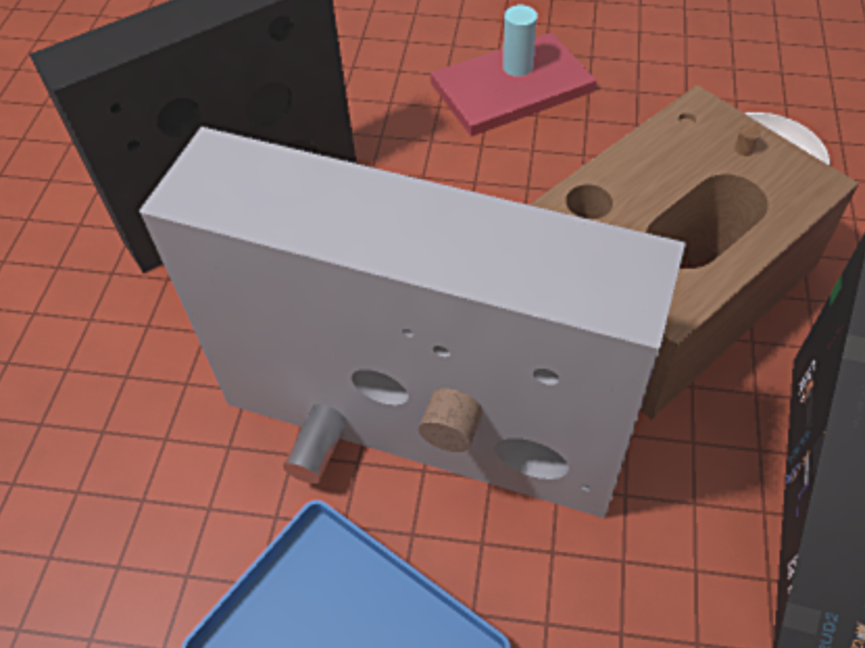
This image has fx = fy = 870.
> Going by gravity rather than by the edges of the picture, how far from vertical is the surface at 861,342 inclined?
about 55 deg
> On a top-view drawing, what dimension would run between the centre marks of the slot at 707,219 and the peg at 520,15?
about 20.7cm
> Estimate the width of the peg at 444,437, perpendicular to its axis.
about 2.3cm
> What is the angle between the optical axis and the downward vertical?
about 35 deg
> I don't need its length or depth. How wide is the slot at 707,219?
about 3.6cm
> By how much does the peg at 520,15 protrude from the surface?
about 4.0cm
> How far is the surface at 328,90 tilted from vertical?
about 0 deg
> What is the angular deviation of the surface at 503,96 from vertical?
about 90 deg
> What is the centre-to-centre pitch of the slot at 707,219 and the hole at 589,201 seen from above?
about 5.8cm
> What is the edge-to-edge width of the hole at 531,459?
about 3.4cm
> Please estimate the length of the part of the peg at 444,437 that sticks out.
about 1.7cm
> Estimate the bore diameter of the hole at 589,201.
about 2.3cm
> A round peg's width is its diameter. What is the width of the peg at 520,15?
about 2.0cm
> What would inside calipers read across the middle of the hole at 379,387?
about 2.6cm
